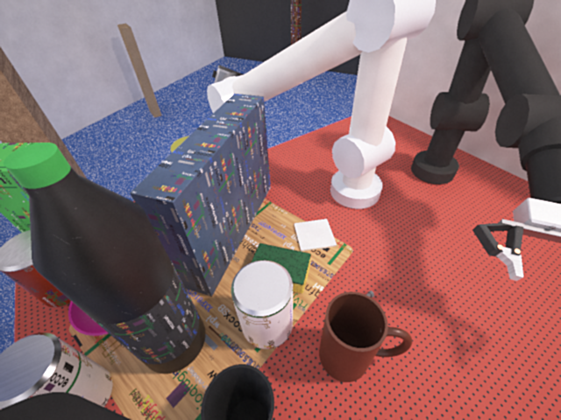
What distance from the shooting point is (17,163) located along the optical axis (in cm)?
17.6

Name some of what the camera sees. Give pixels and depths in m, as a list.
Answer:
- can (50, 371): 0.267 m
- bottle (107, 260): 0.213 m
- box (209, 192): 0.373 m

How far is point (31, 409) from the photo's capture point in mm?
133

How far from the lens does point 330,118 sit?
2.77 meters

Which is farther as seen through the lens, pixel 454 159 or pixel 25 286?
pixel 454 159

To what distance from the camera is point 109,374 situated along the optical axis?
36.2 cm

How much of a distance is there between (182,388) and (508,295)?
48.9 cm

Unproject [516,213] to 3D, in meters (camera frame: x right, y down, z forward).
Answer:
(0.265, 0.003, 0.316)

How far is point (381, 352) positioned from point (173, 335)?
0.25 metres

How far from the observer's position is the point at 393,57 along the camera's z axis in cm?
39.4

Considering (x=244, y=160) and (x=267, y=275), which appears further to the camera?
(x=244, y=160)

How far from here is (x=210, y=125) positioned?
418mm

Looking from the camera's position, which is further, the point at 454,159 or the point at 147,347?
the point at 454,159

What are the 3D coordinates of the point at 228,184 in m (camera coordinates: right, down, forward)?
(-0.078, -0.039, 0.422)

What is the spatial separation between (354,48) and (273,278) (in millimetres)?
343

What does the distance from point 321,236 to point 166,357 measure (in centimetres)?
30.7

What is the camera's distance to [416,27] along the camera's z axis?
0.38 meters

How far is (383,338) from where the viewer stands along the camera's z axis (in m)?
0.29
